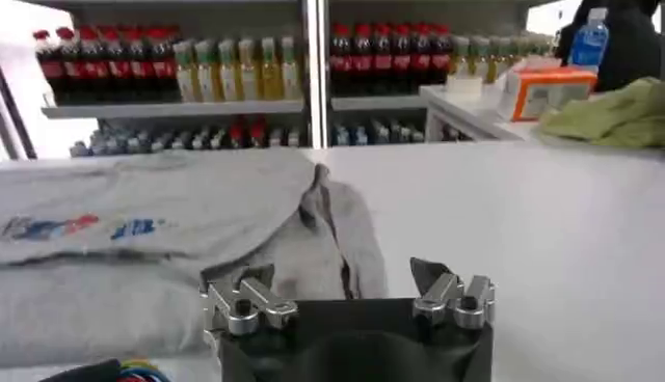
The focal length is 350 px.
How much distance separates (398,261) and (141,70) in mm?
1201

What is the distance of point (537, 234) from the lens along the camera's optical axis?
1.038ft

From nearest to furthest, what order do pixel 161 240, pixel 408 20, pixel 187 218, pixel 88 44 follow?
pixel 161 240 → pixel 187 218 → pixel 88 44 → pixel 408 20

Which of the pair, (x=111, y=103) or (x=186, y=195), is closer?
(x=186, y=195)

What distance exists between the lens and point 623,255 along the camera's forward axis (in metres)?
0.287

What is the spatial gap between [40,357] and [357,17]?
4.720 ft

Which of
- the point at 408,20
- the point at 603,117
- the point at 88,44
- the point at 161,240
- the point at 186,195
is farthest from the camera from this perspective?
the point at 408,20

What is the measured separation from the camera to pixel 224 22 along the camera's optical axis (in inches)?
54.55

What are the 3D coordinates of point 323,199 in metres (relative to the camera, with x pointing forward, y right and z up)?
(0.380, -0.014, -0.003)

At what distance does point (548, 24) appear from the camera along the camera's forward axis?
142.5 centimetres

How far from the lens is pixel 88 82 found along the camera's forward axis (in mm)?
1150

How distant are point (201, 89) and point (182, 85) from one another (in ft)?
0.204

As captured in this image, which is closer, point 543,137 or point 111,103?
point 543,137

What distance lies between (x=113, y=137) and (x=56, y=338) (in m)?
1.335

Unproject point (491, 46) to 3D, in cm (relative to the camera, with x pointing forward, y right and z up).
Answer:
(120.2, 54.7, 53.2)

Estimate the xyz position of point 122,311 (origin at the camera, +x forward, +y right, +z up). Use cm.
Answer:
(22.8, -14.4, -7.7)

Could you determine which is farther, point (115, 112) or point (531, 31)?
point (531, 31)

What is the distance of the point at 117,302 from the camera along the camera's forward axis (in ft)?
0.777

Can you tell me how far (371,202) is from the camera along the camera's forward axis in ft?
1.219

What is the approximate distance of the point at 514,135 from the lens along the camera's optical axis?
2.011 ft

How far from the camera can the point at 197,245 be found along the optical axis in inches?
11.50

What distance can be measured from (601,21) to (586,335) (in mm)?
821

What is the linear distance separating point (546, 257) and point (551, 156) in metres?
0.286
